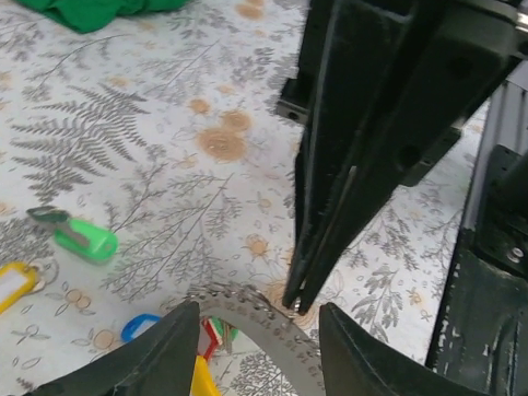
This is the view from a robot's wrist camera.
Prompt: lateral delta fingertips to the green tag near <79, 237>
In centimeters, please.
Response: left by 12.2 centimeters

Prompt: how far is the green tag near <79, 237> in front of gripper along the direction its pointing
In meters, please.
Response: 0.110 meters

